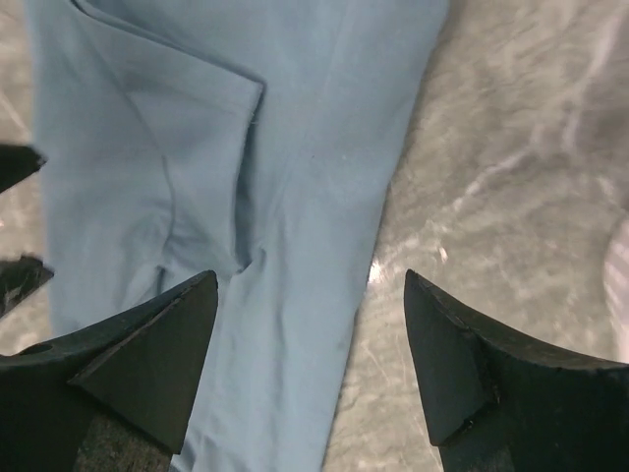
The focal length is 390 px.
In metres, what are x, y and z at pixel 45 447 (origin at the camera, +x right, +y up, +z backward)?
(-0.045, -0.035, -0.063)

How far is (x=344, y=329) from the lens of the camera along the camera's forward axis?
268 mm

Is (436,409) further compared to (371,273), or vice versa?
(371,273)

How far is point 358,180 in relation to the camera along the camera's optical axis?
23.5 cm

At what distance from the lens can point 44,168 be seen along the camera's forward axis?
29.6cm

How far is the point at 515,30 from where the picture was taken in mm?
193

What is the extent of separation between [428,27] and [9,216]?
0.353m

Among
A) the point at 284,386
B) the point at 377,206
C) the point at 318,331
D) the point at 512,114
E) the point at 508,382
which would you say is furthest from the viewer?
the point at 284,386

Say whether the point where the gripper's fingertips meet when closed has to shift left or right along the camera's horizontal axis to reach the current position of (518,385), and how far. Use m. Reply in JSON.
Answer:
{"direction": "right", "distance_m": 0.036}

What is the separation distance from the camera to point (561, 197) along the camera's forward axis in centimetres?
20.9

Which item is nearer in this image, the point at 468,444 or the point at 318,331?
the point at 468,444

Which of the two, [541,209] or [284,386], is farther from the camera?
[284,386]

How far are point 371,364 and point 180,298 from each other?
0.620 ft

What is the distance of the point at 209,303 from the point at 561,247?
193 mm

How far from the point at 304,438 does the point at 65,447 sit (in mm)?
271

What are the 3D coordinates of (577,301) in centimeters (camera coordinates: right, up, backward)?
(14.8, -3.9, -22.2)

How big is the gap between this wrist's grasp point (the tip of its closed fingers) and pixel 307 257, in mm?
110

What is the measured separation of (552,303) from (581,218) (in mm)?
52

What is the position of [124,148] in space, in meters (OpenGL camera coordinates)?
(-0.141, 0.060, -0.272)

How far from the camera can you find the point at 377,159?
0.228 m

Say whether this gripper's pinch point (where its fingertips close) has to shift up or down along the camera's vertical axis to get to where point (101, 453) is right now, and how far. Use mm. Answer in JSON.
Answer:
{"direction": "down", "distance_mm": 25}

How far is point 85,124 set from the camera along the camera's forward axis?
275 millimetres

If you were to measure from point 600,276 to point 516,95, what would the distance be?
112 millimetres

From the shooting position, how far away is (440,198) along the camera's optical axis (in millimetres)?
226

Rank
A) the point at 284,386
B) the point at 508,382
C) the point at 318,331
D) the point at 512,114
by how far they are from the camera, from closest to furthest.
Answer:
the point at 508,382 < the point at 512,114 < the point at 318,331 < the point at 284,386

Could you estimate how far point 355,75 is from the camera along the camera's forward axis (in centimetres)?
21.9

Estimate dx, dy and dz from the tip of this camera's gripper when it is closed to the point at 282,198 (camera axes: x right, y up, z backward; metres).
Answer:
(-0.021, 0.042, -0.102)
